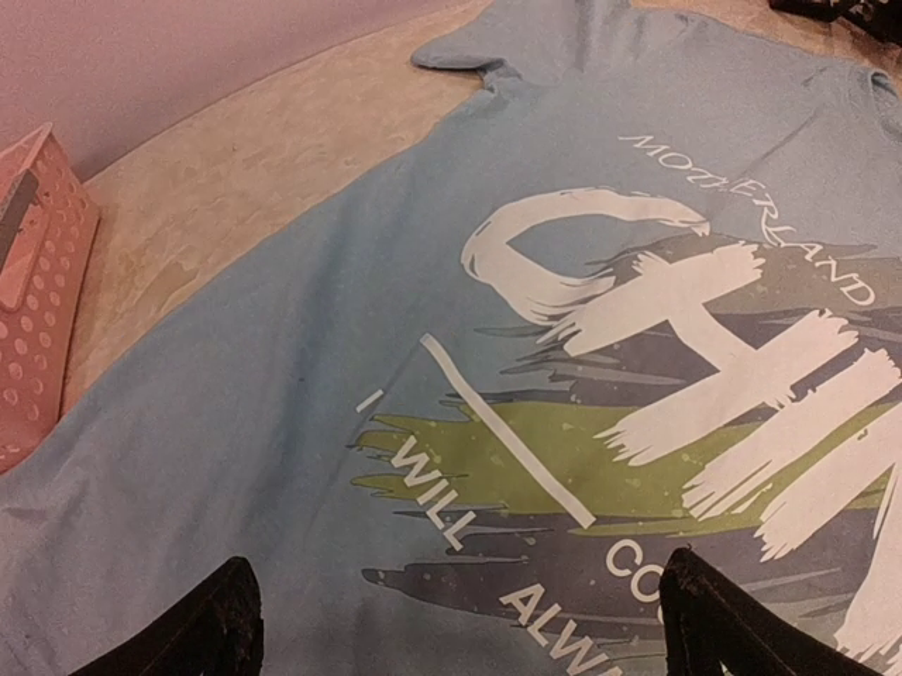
Query: Someone who gets it right says the clothing is on which side of the gripper in the camera view, left or right?
Result: right
Query: Is the clothing lost if only the right half of the frame is kept?
Result: no
